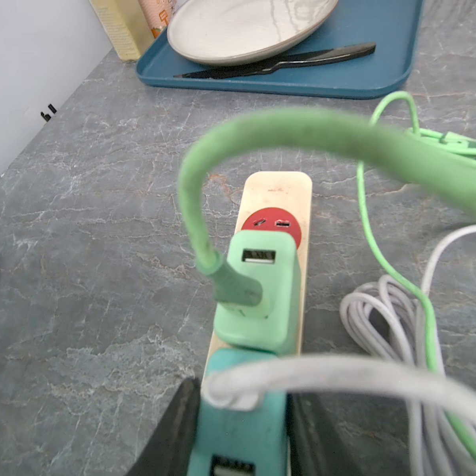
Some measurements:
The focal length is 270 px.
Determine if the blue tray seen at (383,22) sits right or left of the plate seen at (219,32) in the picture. Right.
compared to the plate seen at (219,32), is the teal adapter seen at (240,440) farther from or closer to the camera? Closer.
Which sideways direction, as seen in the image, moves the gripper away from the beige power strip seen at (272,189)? Left.
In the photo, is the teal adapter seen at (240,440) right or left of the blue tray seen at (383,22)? Left.
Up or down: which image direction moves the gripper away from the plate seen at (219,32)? Down.
